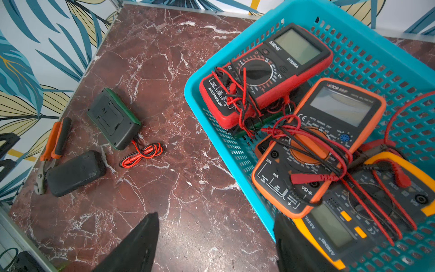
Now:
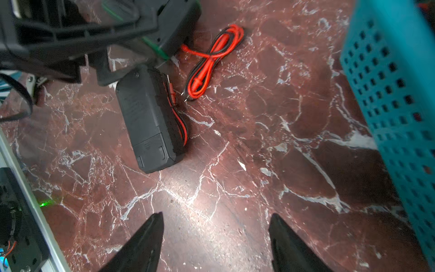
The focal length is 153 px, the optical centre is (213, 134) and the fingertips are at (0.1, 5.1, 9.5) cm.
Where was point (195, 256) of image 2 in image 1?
[175, 250]
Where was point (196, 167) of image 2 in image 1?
[165, 194]
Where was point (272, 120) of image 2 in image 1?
[198, 153]
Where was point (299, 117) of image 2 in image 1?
[210, 148]
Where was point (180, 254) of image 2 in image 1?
[166, 253]
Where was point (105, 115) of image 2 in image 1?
[101, 183]
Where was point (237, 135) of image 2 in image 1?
[183, 167]
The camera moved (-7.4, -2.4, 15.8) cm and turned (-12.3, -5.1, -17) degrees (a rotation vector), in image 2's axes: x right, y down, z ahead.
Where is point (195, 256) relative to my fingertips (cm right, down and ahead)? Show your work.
In image 1: (175, 250)
Lens distortion: small
Corrected for the turn = (175, 250) rotated by (12.3, 5.1, 17) degrees = (169, 192)
Parallax in y = 192 - 256 = -64 px
Pixels from centre = 192 - 134 = 58 px
Depth = (focal length · move down - pixels from centre · move ahead) / parallax = (153 · (-2.4) - 58 · 15.8) / (-64) = (-367.2 - 916.4) / (-64) = -1283.6 / (-64) = 20.1 cm
Right of the camera ≈ -2.4 cm
Down from the camera ≈ 15.0 cm
From the fingertips = (right, down, depth) - fingertips = (-2.4, 15.0, 20.1) - (0.1, 5.1, 9.5) = (-2.5, 9.9, 10.6) cm
Is that point where the fingertips would close? no
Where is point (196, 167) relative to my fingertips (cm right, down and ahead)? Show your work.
In image 1: (165, 194)
Lens distortion: small
Corrected for the turn = (165, 194) rotated by (12.3, 5.1, 17) degrees = (172, 145)
Parallax in x = 172 - 196 = -24 px
Pixels from centre = 172 - 213 = -41 px
Depth = (focal length · move right - pixels from centre · move ahead) / parallax = (153 · (-7.4) - (-41) · 15.8) / (-24) = (-1132.2 - (-647.8)) / (-24) = -484.4 / (-24) = 20.2 cm
Right of the camera ≈ -2.2 cm
Down from the camera ≈ 4.1 cm
From the fingertips = (right, down, depth) - fingertips = (-2.2, 4.1, 20.2) - (0.1, 5.1, 9.5) = (-2.3, -1.0, 10.7) cm
Is that point where the fingertips would close? no
